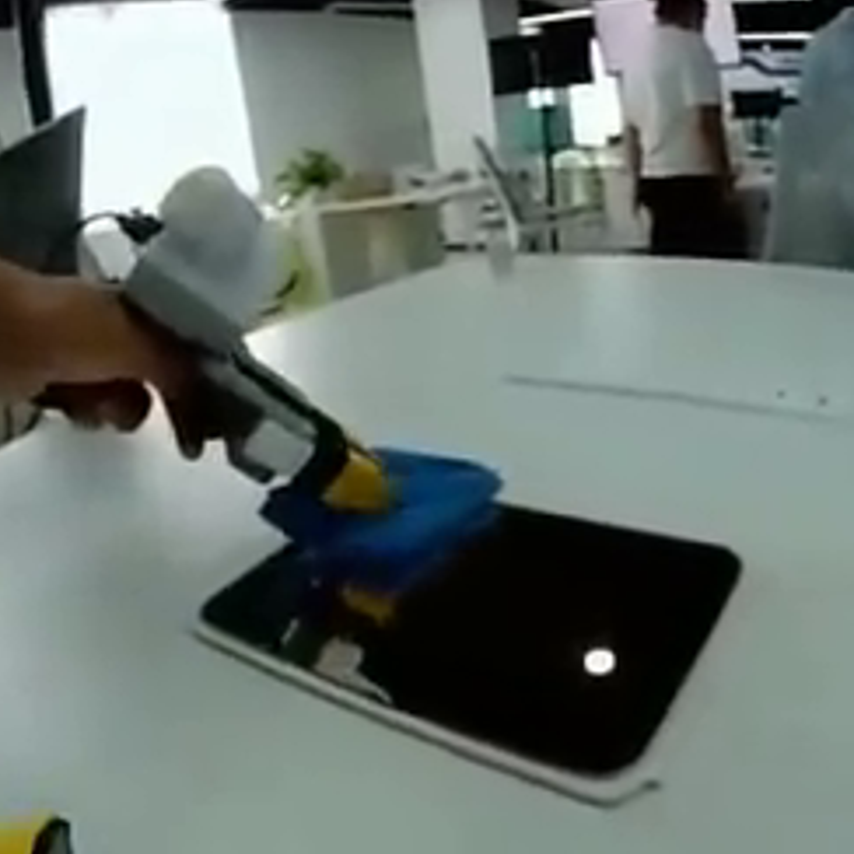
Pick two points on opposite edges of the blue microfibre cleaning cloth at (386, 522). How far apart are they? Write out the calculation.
Physical size ~ 11.1 cm
Opposite edges: (304, 553), (497, 482)
Size in pixels = sqrt((497 - 304)**2 + (553 - 482)**2) = 206 px
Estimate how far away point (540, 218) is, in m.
3.632
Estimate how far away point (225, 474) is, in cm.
52.2
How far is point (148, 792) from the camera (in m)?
0.250
